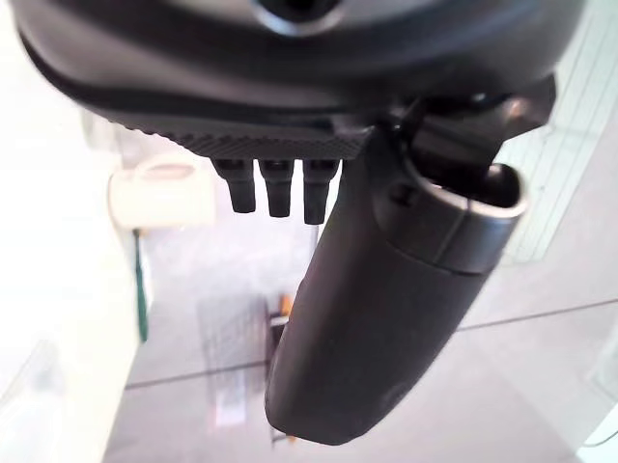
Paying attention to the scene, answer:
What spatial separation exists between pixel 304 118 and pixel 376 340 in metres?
0.049

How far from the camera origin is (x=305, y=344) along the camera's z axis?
0.252 ft

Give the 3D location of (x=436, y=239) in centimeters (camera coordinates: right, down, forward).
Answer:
(2.2, 0.0, 5.0)

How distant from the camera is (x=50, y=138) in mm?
243

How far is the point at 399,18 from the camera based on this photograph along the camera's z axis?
0.039m

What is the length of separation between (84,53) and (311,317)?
0.067m

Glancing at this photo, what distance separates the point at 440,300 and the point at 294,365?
4.6 cm

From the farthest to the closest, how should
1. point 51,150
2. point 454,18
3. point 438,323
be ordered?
point 51,150 → point 438,323 → point 454,18

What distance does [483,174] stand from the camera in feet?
0.166

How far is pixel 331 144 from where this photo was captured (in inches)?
2.98

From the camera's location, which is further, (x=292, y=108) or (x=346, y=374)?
(x=346, y=374)

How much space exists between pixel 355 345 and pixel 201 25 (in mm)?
66

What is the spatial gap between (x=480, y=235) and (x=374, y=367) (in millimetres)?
39

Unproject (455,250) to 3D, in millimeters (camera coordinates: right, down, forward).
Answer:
(25, 2, 50)

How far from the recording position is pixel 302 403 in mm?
85

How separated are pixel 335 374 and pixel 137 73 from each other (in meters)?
0.075

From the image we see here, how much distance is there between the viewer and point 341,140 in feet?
0.233

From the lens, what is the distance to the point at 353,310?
63 mm

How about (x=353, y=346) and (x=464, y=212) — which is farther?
(x=353, y=346)

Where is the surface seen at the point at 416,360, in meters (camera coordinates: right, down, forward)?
(0.024, 0.027, 0.066)

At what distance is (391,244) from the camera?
54 mm

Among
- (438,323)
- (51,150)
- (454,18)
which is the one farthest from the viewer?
(51,150)

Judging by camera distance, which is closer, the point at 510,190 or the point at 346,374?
the point at 510,190
